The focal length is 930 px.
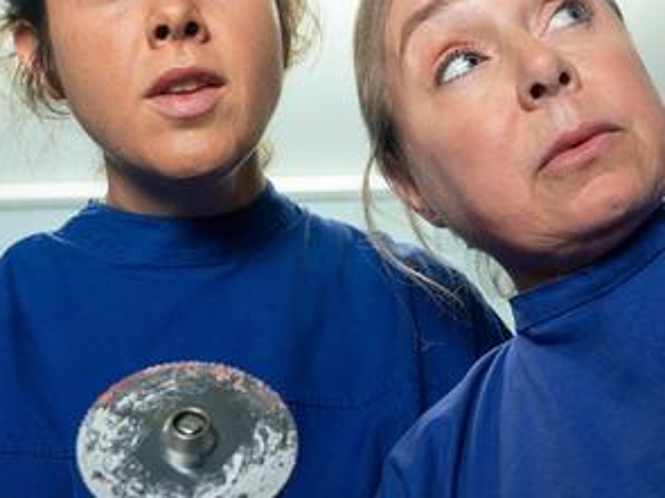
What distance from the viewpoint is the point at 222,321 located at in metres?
1.16

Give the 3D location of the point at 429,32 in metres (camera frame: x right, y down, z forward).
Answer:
(0.12, -0.27, 1.13)

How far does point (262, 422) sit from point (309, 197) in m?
2.63

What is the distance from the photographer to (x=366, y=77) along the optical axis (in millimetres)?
1308

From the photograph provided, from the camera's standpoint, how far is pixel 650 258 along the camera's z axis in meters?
0.99

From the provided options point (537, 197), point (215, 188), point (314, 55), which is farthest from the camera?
point (314, 55)

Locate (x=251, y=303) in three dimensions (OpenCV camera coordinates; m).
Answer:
(-0.10, 0.07, 1.18)

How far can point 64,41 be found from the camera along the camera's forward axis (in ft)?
3.74

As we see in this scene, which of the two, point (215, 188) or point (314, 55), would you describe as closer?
point (215, 188)

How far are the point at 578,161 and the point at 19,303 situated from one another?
698mm

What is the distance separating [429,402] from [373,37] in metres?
0.50

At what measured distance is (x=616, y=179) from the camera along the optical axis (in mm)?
961

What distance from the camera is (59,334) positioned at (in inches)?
44.6

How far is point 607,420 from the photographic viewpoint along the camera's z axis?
93cm

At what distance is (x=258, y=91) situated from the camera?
1.09m

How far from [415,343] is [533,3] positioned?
0.45 m

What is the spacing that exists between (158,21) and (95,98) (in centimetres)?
12

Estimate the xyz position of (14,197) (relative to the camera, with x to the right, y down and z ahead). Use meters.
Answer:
(-1.06, -0.18, 3.23)

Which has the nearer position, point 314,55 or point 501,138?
point 501,138

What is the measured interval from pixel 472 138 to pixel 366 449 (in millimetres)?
384

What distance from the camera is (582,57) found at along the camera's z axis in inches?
41.0

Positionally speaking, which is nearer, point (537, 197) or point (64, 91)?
point (537, 197)

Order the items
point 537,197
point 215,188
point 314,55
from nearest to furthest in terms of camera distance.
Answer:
point 537,197 < point 215,188 < point 314,55
